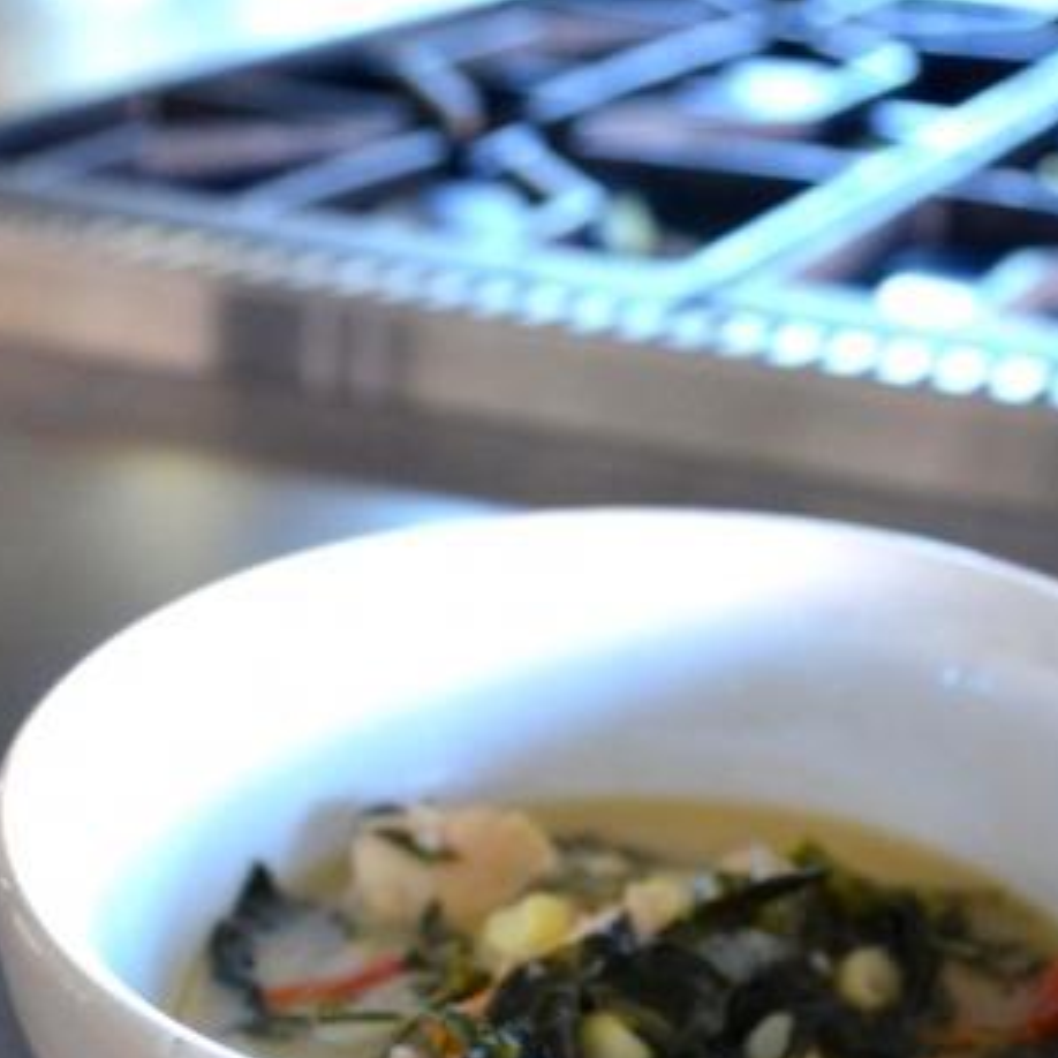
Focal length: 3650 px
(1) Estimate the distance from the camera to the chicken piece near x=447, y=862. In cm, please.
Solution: 44.5 centimetres.
